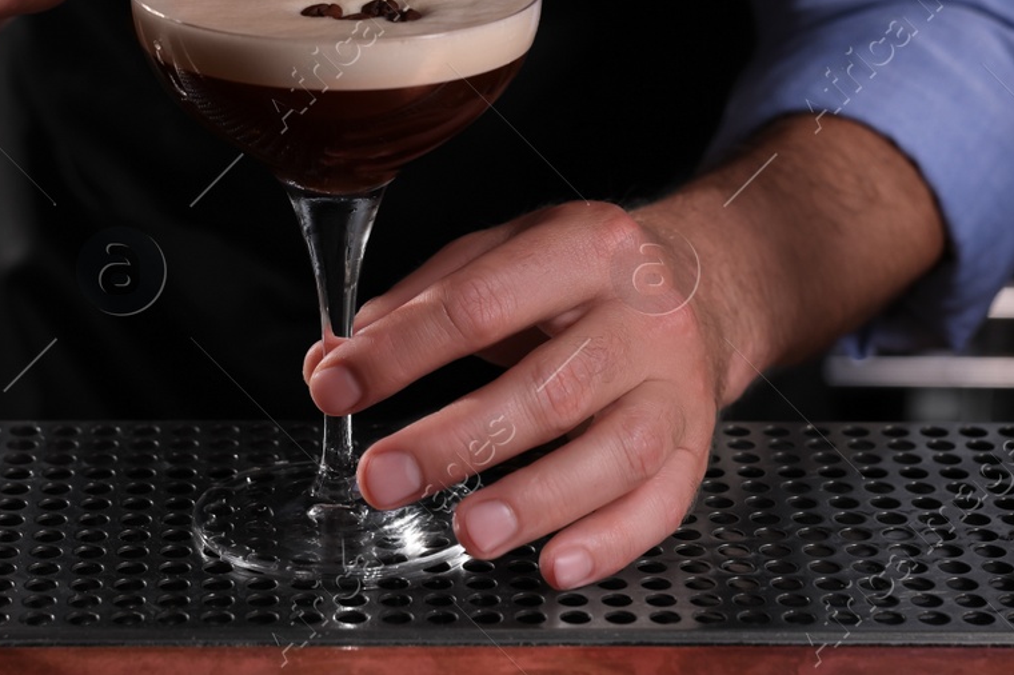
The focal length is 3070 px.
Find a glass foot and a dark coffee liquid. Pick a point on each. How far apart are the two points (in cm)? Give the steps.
Glass foot: pixel (320, 530), depth ≈ 74.9 cm
Dark coffee liquid: pixel (338, 124), depth ≈ 74.2 cm
Difference across the image ≈ 9.9 cm
Depth difference = 74.9 - 74.2 = 0.7 cm
Total distance = √(difference across the image² + depth difference²) = √(9.9² + 0.7²) = 9.9 cm
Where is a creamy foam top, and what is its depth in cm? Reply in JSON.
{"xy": [335, 51], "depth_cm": 71.9}
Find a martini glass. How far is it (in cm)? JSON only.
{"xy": [335, 154], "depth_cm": 75.5}
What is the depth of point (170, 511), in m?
0.77
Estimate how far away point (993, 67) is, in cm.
92.7
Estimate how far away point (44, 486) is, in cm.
77.9
